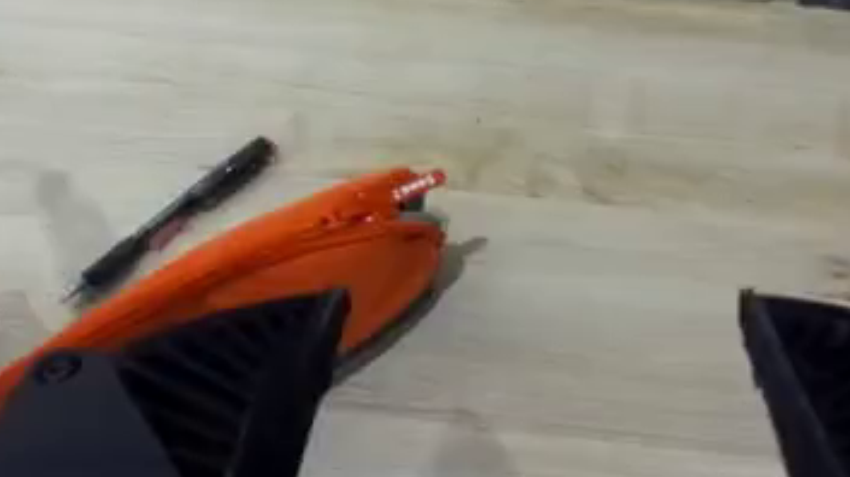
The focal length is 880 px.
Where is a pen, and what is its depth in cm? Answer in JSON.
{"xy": [249, 160], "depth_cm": 52.2}
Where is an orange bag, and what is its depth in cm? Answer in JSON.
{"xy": [345, 239], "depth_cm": 41.3}
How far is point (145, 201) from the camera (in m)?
0.52
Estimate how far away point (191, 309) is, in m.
0.40
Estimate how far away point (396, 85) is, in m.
0.56
